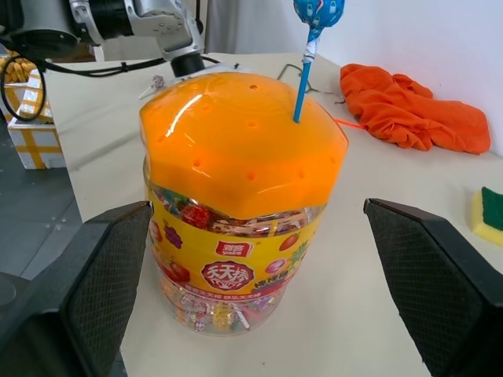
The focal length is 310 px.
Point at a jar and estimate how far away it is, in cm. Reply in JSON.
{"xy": [236, 213], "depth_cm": 16.7}
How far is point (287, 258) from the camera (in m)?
0.213
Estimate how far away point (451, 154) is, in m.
0.610
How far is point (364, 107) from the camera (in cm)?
60.9
